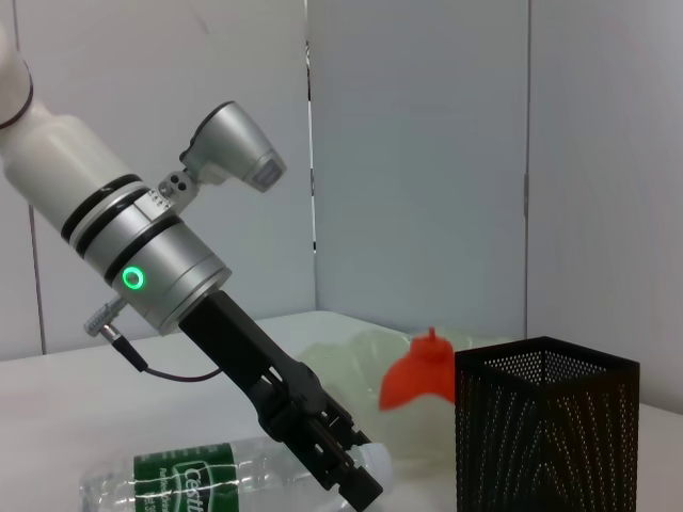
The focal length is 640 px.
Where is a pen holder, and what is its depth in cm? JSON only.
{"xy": [544, 426], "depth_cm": 32.5}
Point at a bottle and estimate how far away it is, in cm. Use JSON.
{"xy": [202, 476], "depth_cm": 35.6}
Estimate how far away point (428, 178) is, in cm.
82.5
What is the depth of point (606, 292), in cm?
64.3
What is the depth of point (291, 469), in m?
0.398
